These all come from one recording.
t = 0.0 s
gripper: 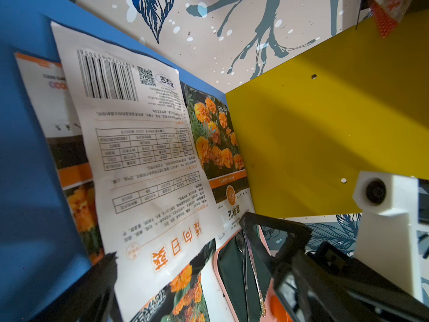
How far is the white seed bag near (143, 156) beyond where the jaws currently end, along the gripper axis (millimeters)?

62 mm ahead.

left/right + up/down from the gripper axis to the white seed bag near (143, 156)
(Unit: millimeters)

47 mm left and 26 mm up should do it.

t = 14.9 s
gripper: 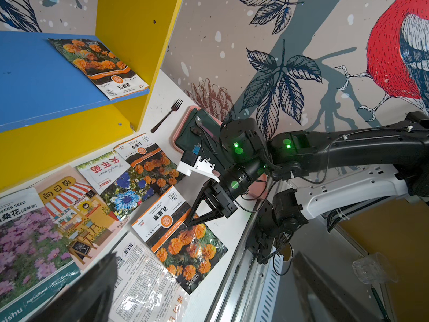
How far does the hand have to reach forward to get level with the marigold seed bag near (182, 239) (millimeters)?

219 mm or so.

